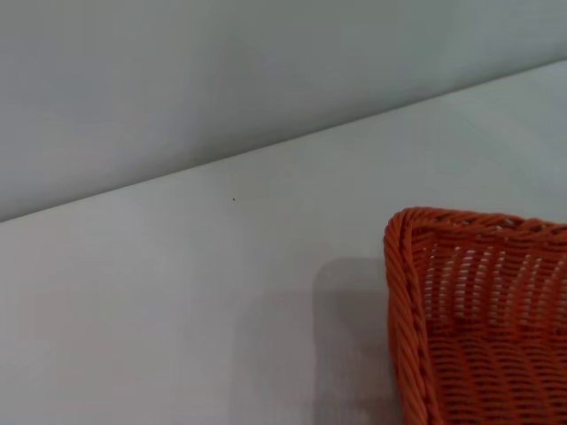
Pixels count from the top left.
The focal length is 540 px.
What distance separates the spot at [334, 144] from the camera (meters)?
0.512m.

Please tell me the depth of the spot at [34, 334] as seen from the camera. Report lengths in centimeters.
36.4cm.

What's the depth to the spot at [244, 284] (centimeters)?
40.0cm.

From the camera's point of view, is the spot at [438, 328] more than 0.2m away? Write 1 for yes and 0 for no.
1

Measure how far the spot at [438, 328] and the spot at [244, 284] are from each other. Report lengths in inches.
5.6in.

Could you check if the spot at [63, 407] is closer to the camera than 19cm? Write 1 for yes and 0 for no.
0

